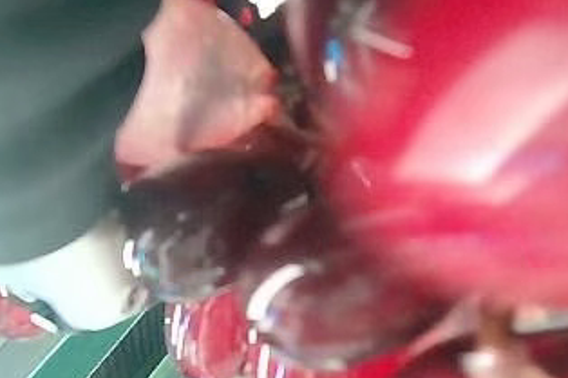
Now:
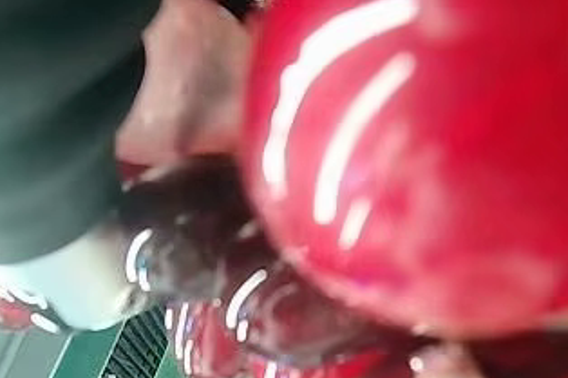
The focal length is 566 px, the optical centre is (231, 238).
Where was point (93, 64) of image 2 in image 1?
on the gripper
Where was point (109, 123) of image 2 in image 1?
on the gripper
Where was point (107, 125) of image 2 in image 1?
on the gripper
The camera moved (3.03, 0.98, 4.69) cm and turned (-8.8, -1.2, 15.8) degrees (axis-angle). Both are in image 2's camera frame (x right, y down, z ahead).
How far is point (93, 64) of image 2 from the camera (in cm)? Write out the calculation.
In image 1: it moves with the camera, so can't triangulate
Depth ≈ 6.5 cm
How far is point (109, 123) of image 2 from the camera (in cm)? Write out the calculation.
In image 1: it moves with the camera, so can't triangulate
Depth ≈ 7.2 cm
